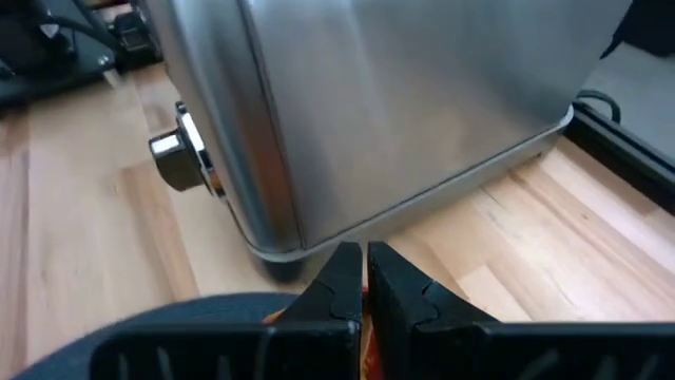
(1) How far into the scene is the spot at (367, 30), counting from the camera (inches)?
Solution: 4.4 inches
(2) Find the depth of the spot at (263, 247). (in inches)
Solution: 7.1 inches
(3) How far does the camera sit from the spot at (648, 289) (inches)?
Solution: 7.9 inches
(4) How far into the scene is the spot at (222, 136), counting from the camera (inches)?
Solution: 5.0 inches
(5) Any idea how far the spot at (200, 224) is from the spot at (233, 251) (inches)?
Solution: 1.3 inches
